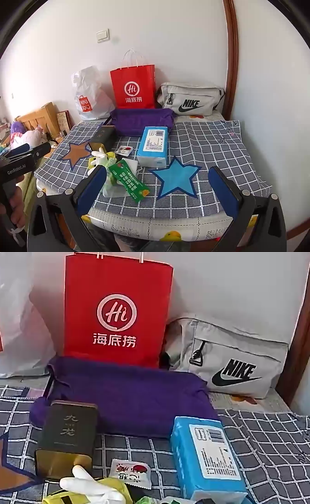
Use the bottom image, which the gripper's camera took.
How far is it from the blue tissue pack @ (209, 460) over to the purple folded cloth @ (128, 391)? roughly 27 centimetres
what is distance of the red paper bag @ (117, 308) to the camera roughly 60 centimetres
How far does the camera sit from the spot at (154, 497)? roughly 39 centimetres
